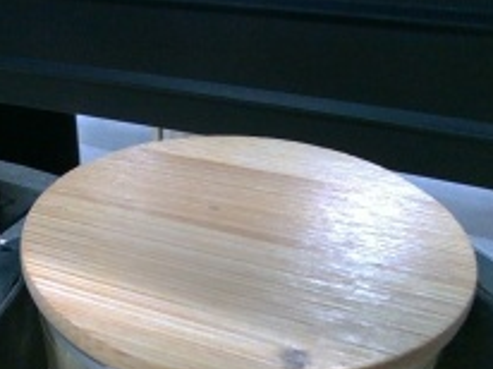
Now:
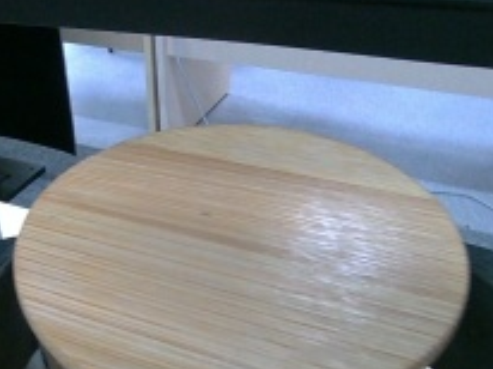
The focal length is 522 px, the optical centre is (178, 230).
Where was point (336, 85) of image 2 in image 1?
hidden
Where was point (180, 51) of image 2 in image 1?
hidden
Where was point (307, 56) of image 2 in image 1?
hidden
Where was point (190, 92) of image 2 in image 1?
hidden
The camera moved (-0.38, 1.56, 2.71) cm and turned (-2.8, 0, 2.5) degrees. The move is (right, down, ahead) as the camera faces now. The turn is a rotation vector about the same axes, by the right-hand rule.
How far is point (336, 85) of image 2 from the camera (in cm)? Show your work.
In image 1: hidden, so can't triangulate
Estimated depth ≈ 213.7 cm
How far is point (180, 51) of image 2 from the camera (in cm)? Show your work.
In image 1: hidden, so can't triangulate
Estimated depth ≈ 152.0 cm
